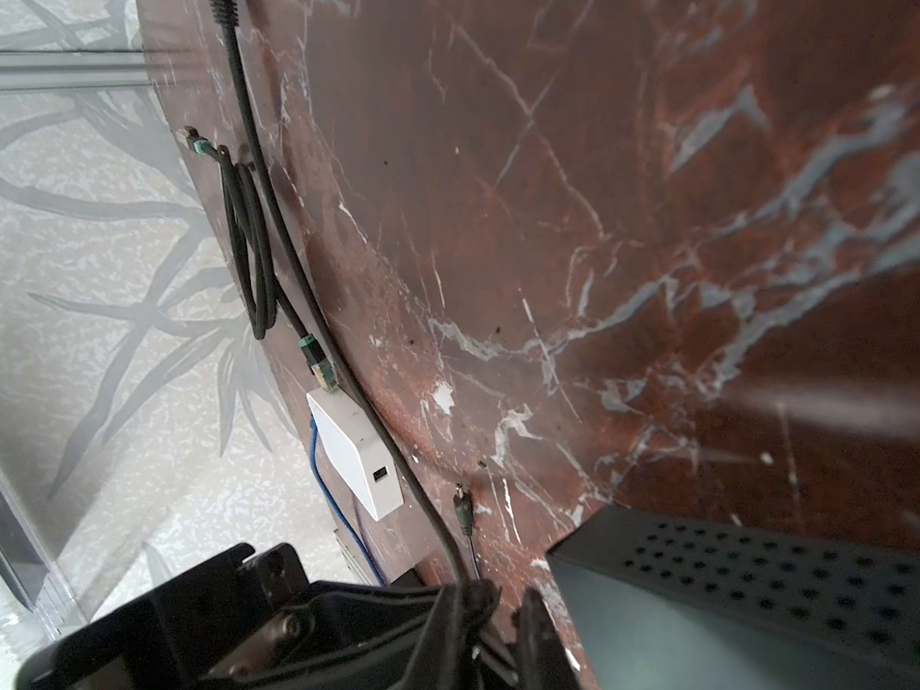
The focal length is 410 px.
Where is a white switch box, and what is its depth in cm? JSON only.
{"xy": [355, 449], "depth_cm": 27.3}
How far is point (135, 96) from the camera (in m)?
0.574
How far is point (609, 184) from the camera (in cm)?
8.8
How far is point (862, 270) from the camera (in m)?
0.062
